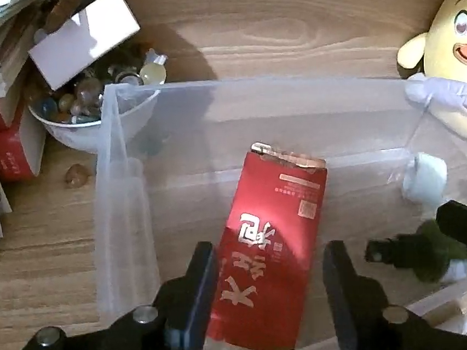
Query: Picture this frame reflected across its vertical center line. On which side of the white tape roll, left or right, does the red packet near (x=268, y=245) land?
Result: right
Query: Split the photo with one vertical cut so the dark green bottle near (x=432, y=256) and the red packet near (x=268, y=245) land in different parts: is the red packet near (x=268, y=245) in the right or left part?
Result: left
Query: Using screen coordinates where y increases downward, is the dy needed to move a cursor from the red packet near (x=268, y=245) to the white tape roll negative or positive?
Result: negative
